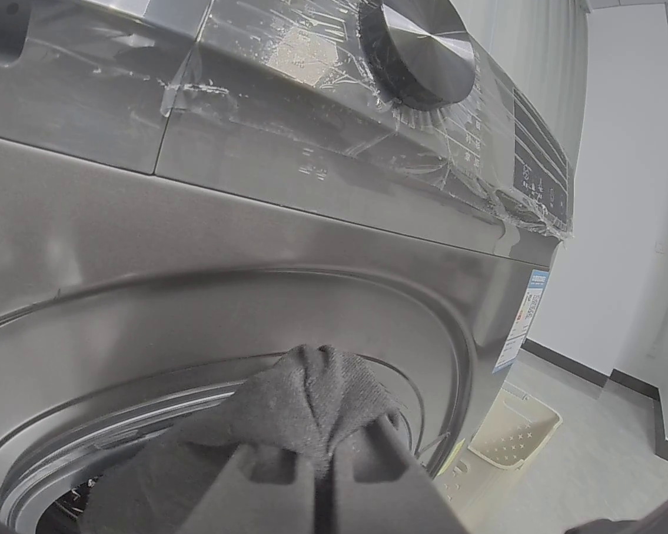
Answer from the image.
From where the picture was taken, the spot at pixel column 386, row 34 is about 8.7 cm away.
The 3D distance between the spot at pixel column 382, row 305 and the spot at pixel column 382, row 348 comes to 3.5 cm.
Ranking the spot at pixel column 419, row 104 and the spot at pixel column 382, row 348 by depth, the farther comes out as the spot at pixel column 382, row 348.
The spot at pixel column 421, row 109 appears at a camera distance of 11.0 cm.
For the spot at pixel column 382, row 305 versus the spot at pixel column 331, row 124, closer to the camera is the spot at pixel column 331, row 124.
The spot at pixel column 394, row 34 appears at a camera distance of 8.7 cm.
